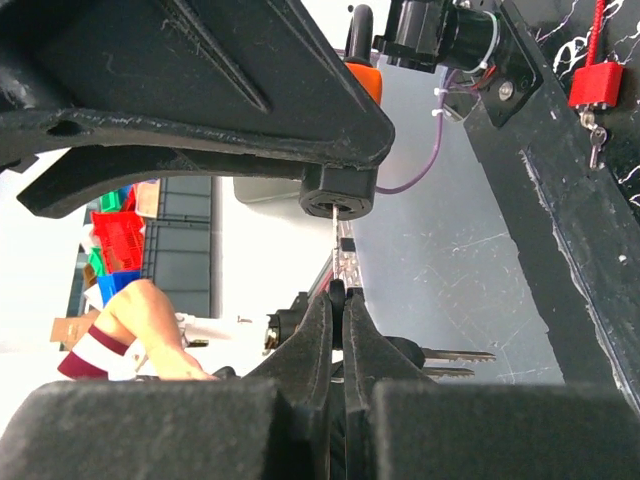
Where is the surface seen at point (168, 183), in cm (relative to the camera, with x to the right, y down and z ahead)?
(-86.6, -32.4, 254.4)

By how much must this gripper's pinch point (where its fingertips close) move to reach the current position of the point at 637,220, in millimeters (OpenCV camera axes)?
(229, -35, 157)

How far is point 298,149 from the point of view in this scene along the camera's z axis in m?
0.118

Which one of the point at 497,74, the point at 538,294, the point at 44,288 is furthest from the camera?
the point at 44,288

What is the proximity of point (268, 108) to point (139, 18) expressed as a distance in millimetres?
37

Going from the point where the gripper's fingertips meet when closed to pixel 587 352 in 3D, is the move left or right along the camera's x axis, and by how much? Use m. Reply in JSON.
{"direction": "right", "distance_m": 0.212}

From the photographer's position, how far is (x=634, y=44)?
31.4cm

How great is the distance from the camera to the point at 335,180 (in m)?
0.128

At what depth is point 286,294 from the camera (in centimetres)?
238.8

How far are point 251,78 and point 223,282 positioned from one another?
7.443 ft

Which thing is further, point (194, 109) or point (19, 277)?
point (19, 277)

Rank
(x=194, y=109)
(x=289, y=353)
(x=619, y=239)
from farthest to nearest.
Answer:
1. (x=619, y=239)
2. (x=194, y=109)
3. (x=289, y=353)

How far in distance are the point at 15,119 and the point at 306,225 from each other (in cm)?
258.7

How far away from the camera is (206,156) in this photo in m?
0.163

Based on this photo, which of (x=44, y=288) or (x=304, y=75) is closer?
(x=304, y=75)

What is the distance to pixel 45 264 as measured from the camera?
7.719 feet

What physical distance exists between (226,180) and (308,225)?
1.862 feet

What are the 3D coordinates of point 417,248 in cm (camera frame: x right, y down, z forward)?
(14.1, 1.2, 61.9)

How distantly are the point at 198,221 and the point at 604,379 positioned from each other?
2329 millimetres

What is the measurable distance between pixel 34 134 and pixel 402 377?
9.6cm

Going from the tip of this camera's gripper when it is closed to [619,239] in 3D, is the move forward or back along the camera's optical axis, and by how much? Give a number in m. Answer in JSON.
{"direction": "forward", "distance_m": 0.170}

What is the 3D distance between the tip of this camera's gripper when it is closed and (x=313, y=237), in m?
2.503

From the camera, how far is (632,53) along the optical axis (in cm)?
31.5

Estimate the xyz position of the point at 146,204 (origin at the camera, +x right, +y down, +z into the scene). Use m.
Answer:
(-0.947, -0.194, 2.433)

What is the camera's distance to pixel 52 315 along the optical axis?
2.226 meters

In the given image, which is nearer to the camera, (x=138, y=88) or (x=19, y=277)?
(x=138, y=88)

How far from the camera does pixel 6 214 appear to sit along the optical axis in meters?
2.445
